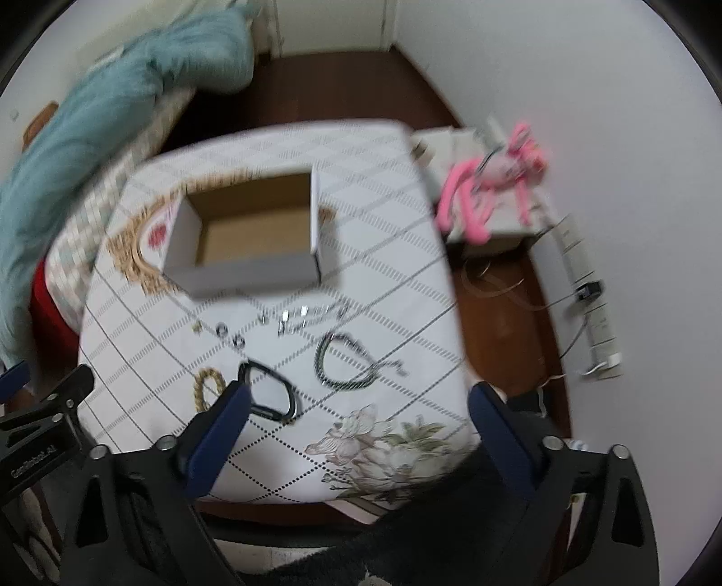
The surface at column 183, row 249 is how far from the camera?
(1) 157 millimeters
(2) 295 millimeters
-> (2) 295 millimeters
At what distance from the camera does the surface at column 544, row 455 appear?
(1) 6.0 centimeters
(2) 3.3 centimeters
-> (1) 6.0 centimeters
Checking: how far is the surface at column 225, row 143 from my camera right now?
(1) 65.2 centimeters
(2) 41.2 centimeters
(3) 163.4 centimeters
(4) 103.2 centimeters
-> (2) 41.2 centimeters
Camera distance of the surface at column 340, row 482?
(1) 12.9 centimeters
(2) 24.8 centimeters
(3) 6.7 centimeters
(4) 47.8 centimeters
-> (2) 24.8 centimeters
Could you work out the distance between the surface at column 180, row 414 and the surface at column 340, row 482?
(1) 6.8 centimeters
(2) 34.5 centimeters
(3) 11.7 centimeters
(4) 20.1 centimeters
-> (4) 20.1 centimeters
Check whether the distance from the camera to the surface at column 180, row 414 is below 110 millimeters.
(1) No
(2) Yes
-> (1) No
